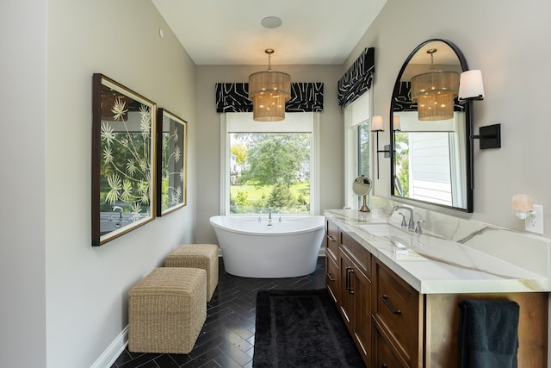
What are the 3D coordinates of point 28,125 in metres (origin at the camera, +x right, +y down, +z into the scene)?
(-1.21, -0.29, 1.43)

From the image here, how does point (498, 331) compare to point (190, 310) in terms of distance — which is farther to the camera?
point (190, 310)

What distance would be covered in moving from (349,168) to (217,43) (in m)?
2.42

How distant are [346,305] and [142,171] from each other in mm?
2007

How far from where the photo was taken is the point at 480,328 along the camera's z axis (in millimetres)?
1104

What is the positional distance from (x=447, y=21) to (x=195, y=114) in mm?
3357

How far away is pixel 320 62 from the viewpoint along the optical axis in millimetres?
4230

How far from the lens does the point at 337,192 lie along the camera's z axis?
4418mm

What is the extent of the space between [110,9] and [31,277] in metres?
1.78

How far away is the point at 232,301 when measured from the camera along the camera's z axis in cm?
296

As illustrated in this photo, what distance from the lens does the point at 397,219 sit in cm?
243

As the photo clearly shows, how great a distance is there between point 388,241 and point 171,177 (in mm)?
2374

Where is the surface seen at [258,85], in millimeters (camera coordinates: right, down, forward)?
(-175, -1023, 3021)

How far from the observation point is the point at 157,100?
114 inches

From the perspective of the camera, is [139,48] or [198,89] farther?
[198,89]

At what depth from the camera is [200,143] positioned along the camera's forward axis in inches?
172

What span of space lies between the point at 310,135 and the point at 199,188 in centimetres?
187

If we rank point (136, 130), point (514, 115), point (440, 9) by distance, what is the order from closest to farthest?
point (514, 115) < point (440, 9) < point (136, 130)

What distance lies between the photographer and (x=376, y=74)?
10.0 ft

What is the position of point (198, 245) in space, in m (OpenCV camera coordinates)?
(-0.87, 0.69, 3.28)

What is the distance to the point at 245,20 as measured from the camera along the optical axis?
3.06 m

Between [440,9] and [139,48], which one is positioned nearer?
[440,9]

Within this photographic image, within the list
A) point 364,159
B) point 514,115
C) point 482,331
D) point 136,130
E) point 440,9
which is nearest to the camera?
point 482,331
